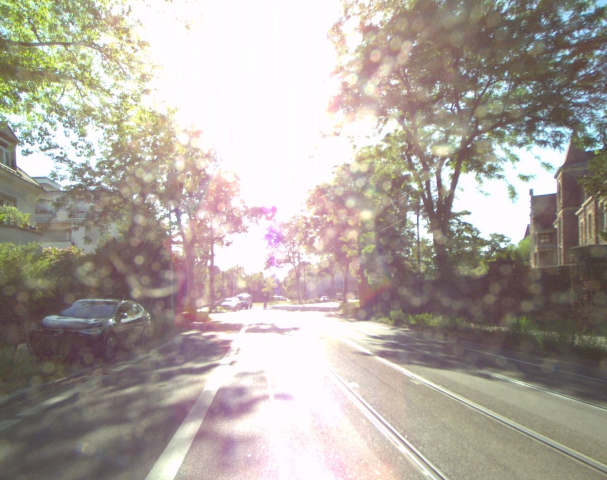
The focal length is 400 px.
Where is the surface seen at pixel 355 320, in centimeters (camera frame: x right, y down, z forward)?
(332, 537, 2609)

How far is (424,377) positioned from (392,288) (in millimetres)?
24420

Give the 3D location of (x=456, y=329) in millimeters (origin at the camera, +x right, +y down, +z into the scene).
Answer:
(5617, 3366, 14844)

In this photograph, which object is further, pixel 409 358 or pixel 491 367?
pixel 409 358

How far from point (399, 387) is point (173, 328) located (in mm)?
12592

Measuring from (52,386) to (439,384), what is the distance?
7438 mm

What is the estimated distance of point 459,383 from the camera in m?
7.40

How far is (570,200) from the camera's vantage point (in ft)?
193

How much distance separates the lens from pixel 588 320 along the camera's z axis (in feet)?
42.3

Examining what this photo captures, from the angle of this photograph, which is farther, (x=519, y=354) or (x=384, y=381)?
(x=519, y=354)

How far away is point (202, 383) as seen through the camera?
7543mm

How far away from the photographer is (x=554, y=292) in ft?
47.9

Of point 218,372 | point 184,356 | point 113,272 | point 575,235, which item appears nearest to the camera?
point 218,372

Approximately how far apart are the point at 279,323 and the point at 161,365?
43.1 feet

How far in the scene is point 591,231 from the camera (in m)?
47.5

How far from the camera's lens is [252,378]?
7.82 meters

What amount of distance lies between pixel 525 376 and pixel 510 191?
12.3 meters

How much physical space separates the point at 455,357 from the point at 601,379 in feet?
10.8

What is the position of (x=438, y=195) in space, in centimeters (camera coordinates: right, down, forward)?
(486, -150, 1538)

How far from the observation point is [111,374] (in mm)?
8860

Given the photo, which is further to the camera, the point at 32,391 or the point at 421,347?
the point at 421,347

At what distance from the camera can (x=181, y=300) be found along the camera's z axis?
3872 centimetres

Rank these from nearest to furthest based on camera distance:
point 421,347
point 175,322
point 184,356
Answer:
point 184,356 < point 421,347 < point 175,322
